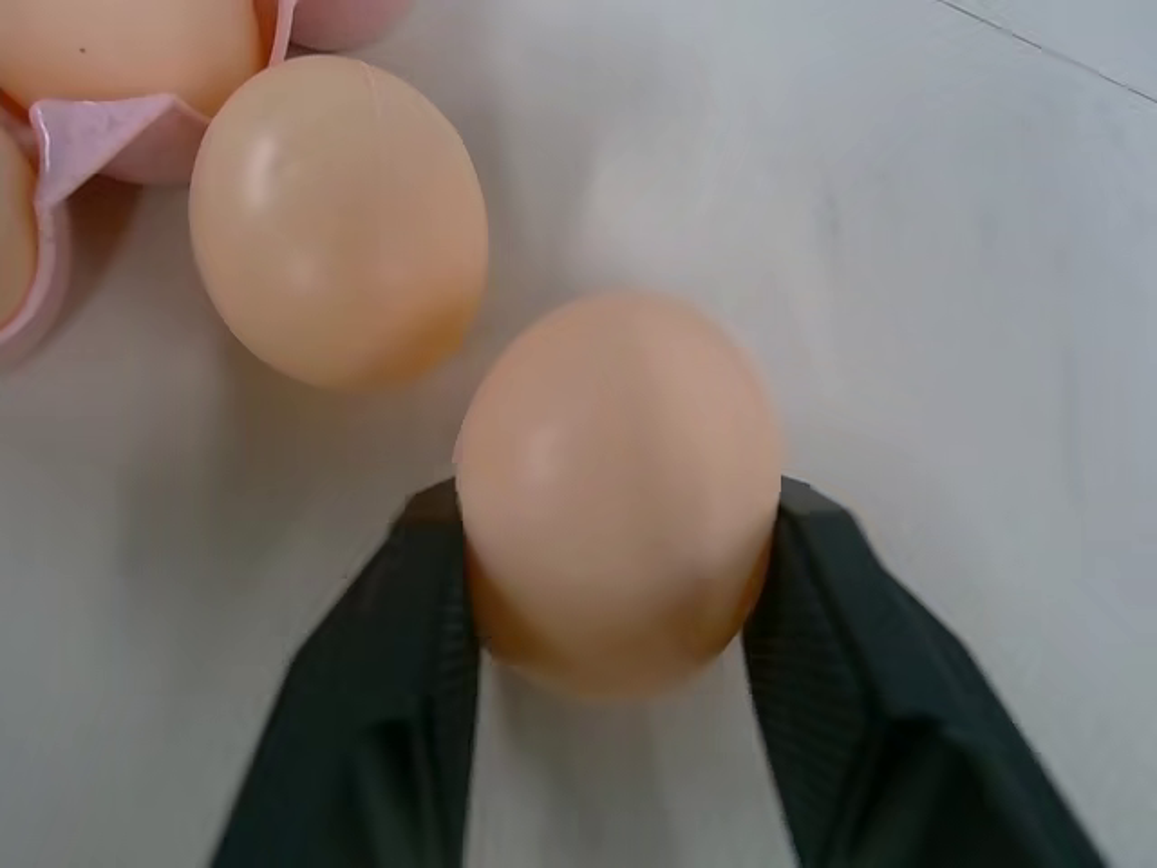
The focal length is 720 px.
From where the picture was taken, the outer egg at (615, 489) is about 6.9 centimeters away.
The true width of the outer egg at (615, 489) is 3.5 centimeters.
